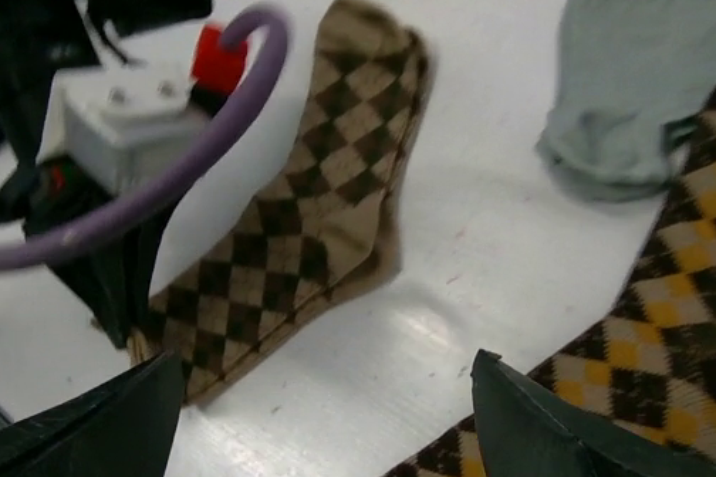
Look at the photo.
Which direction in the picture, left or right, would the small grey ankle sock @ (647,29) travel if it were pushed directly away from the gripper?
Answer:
right
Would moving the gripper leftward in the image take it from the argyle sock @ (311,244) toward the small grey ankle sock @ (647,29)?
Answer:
no
